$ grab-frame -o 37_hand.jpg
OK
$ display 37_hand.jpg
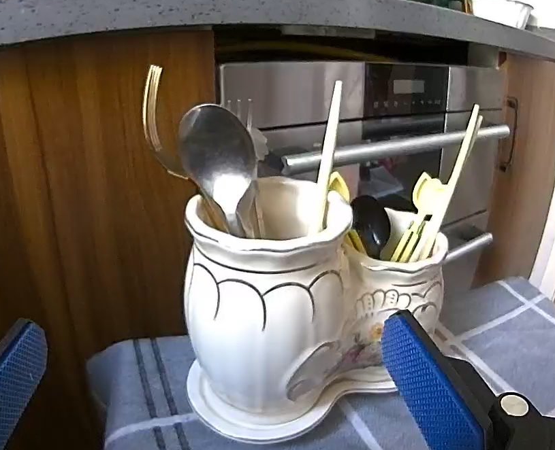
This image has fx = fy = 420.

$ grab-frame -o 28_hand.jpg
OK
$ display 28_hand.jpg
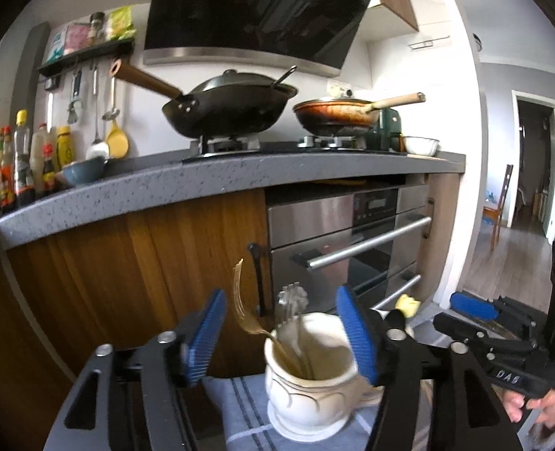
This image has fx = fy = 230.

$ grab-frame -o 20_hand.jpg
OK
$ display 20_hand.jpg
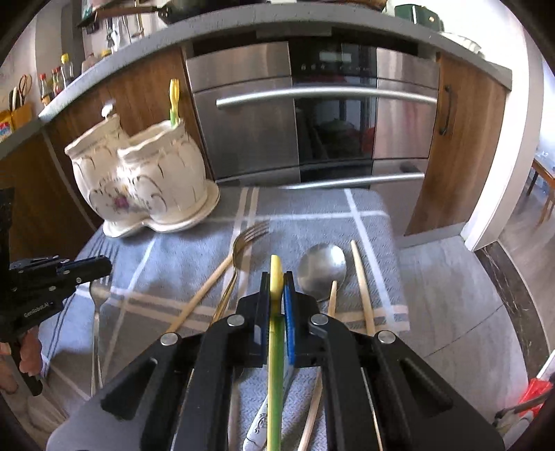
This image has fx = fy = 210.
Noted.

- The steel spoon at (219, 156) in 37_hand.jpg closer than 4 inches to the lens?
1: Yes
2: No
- 2
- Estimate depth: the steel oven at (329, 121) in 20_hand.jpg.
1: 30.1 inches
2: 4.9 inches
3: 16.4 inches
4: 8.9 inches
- 3
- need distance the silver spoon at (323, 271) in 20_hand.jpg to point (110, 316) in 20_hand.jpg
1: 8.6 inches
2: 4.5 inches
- 1
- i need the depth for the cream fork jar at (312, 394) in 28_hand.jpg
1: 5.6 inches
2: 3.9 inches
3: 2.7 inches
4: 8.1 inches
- 1
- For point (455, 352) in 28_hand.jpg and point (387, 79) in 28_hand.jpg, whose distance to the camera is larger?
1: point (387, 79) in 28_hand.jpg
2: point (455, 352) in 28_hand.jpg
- 1
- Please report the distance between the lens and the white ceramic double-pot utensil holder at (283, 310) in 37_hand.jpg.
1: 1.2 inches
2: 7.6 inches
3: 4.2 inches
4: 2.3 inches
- 2
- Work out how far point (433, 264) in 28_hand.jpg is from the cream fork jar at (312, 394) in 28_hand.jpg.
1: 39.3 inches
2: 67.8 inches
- 1
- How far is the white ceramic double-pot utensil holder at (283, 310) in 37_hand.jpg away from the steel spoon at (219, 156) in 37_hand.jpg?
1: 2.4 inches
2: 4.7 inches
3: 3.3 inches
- 3
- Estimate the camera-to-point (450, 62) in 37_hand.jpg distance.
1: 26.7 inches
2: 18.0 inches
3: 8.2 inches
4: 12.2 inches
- 1
